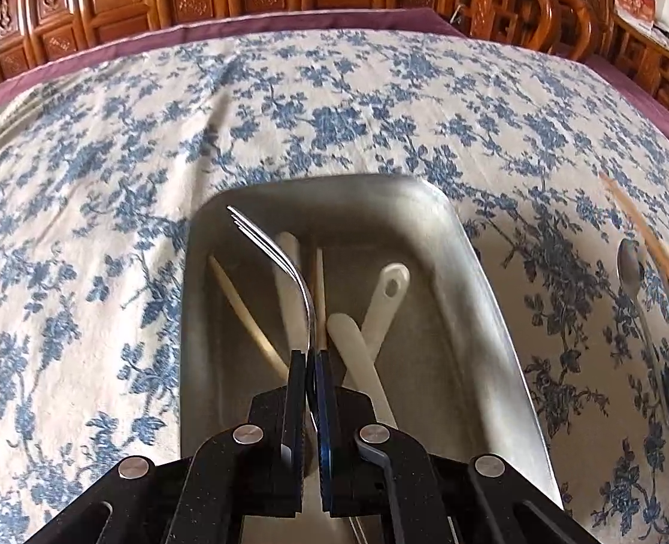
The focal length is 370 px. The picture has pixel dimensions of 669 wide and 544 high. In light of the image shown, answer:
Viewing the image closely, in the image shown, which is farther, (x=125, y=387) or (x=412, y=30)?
(x=412, y=30)

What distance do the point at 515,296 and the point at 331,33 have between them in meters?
0.46

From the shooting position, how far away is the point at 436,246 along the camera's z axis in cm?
18.5

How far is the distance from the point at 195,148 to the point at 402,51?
324 millimetres

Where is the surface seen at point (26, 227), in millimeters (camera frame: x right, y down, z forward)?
(-250, -37, 221)

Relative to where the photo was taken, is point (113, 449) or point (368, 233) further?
point (368, 233)

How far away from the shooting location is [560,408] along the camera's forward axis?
164 mm

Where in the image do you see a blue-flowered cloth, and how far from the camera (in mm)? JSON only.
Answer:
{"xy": [70, 221], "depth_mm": 226}

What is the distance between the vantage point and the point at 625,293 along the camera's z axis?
8.28 inches

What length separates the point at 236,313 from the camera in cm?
18.4

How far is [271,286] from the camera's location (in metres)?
0.20

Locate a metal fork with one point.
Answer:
(278, 257)

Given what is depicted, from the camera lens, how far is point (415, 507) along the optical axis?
0.06 meters

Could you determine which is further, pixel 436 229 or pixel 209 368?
pixel 436 229

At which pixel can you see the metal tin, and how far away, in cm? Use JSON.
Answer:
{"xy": [479, 294], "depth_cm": 14.5}

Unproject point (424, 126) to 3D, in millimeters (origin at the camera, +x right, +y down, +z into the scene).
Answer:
(83, -130, 308)

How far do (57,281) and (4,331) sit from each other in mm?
54

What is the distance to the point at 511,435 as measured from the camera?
4.89 inches

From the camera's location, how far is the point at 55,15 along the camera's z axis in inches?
28.27

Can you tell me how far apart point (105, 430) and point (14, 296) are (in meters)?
0.13
